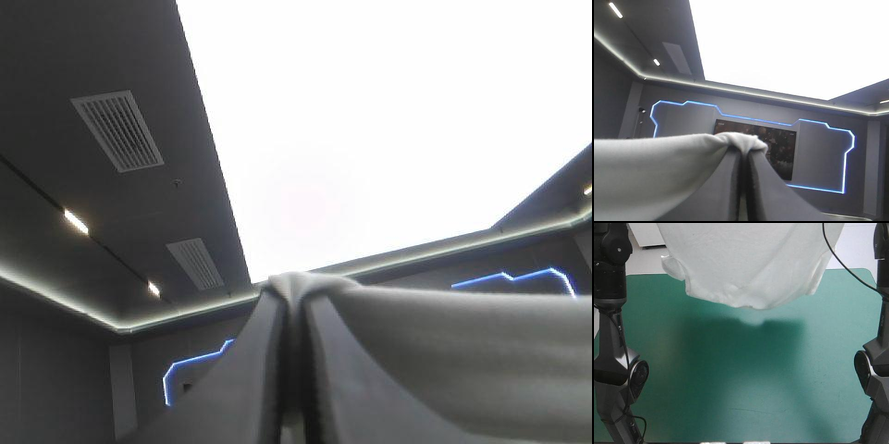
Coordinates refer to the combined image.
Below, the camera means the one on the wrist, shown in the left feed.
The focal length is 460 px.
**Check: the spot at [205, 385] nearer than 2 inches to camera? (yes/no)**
no

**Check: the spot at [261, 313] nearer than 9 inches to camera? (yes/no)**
yes

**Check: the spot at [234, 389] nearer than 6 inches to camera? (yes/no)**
yes

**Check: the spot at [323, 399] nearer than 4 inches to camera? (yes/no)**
yes

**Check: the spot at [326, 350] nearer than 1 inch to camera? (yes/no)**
no

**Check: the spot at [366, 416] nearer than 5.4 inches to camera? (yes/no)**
yes

